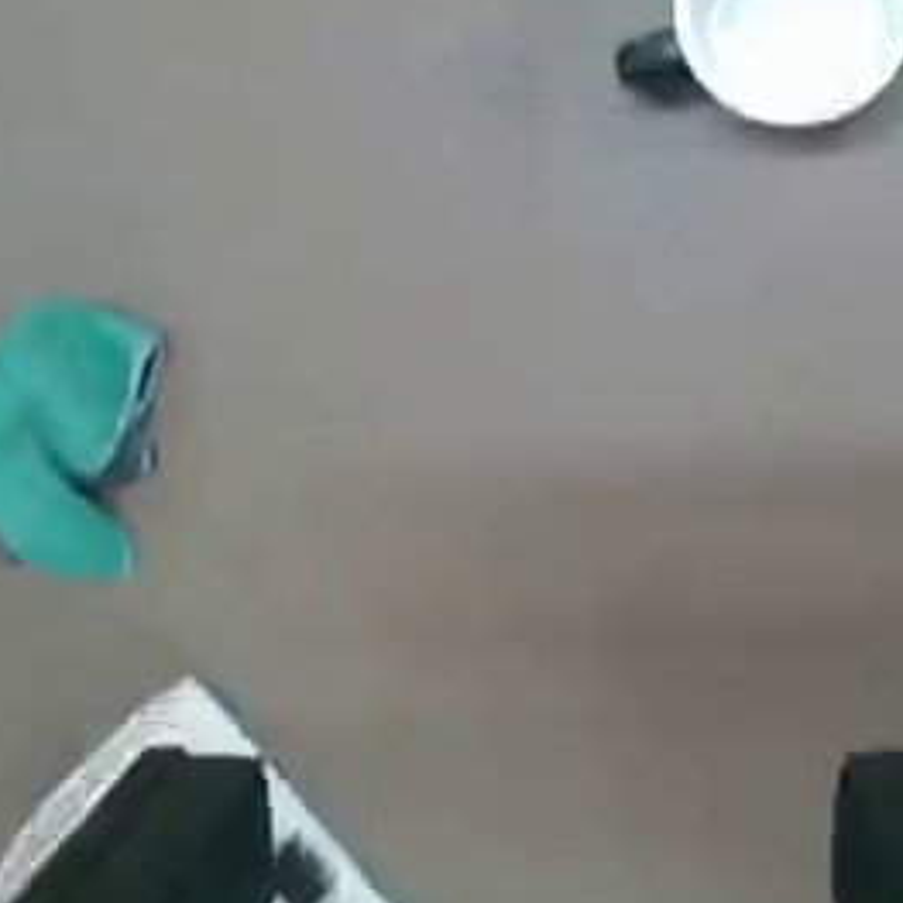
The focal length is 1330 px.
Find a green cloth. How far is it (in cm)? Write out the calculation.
Position in the image: (39, 430)
Edge pixels: (12, 557), (42, 304)
Apparent size = √((42 − 12)² + (557 − 304)²) = 255 px
True size ≈ 12.1 cm
Depth = focal length × true size ÷ apparent size = 1330 × 12.1 ÷ 255 = 63.1 cm
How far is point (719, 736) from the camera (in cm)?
64.1
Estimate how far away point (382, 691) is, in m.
0.655
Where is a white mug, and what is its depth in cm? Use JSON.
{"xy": [798, 8], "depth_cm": 58.3}
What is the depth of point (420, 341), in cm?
63.3
